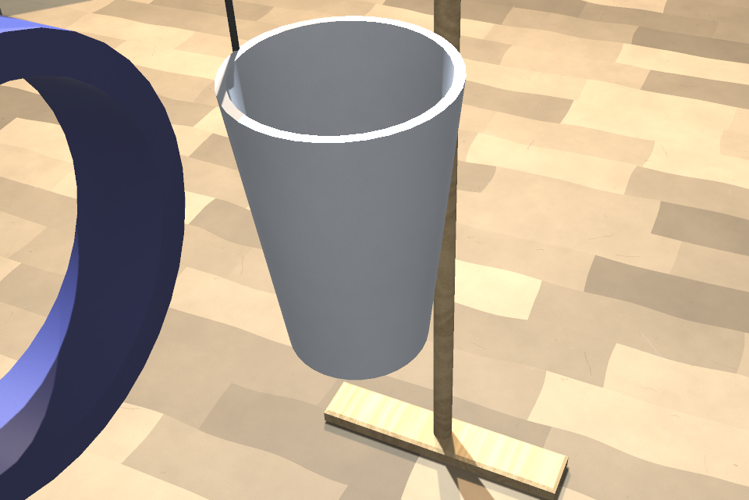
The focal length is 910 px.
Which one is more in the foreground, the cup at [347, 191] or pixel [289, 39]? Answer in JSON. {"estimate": "cup at [347, 191]"}
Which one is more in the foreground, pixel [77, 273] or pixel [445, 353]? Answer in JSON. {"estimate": "pixel [77, 273]"}
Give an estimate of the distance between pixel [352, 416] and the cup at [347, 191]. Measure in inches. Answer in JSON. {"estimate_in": 15.7}
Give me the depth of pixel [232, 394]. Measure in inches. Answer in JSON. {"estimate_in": 25.2}
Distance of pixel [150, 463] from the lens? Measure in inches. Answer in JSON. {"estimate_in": 23.5}
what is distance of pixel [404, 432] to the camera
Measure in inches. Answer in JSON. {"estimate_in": 23.3}
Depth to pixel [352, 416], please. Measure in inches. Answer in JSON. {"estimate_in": 23.8}
